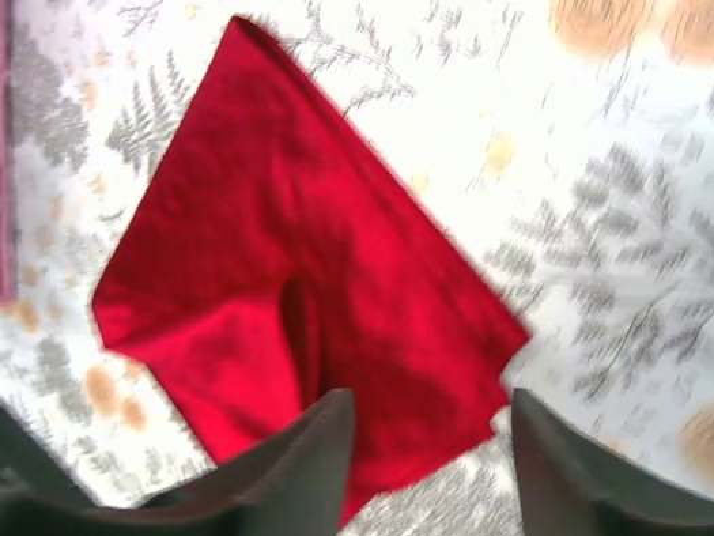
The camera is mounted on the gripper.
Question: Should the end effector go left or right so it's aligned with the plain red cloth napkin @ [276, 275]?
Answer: For the plain red cloth napkin @ [276, 275], it's left.

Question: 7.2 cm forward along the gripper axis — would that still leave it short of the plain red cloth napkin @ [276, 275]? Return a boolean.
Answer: true

